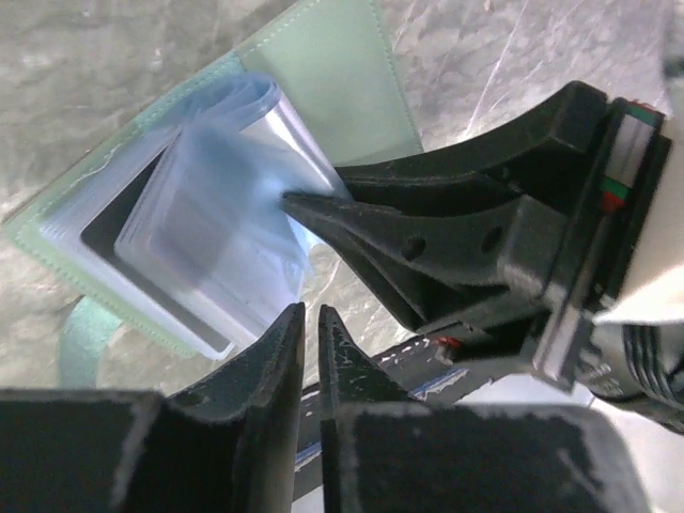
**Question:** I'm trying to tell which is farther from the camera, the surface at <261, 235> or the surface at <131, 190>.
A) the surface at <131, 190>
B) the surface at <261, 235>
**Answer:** B) the surface at <261, 235>

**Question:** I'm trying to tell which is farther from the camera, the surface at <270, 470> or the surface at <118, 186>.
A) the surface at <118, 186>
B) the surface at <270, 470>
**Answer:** A) the surface at <118, 186>

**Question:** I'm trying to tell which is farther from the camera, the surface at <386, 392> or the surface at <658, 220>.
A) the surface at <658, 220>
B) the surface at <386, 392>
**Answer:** A) the surface at <658, 220>

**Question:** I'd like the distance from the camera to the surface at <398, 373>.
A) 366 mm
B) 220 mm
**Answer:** A) 366 mm

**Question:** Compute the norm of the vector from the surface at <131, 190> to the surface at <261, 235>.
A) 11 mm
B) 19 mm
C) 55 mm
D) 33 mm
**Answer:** C) 55 mm

